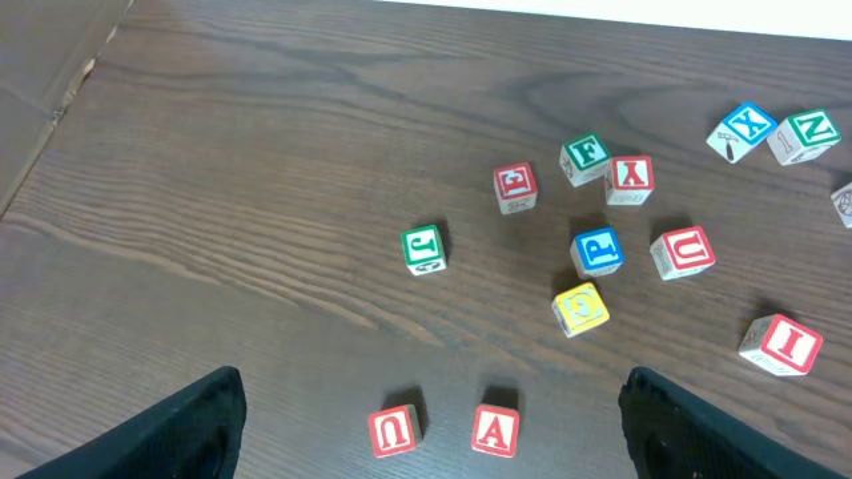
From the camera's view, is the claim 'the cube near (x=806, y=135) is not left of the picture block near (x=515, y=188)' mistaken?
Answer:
no
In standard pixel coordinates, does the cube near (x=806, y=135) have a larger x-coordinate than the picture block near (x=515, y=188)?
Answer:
yes
